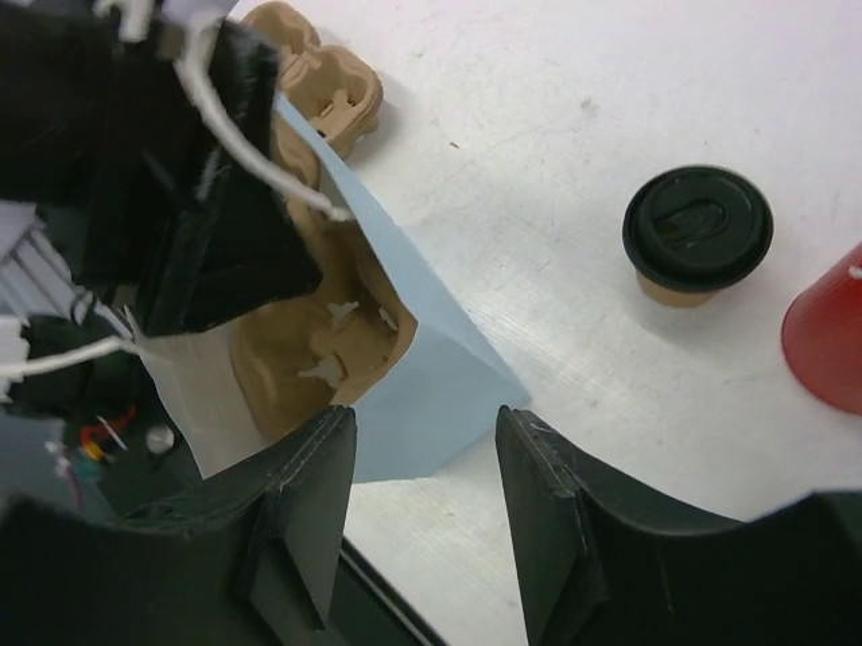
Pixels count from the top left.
If paint floods the photo upward from the bottom, does the round black plastic lid stay clear of it longer than the tall red cup?
yes
Turning the image 90 degrees counterclockwise, in which half would the tall red cup land, top or bottom?
top
In an image editor, if I drag the gripper horizontally until it overlaps the round black plastic lid, which direction, right or left, do I drag?
right
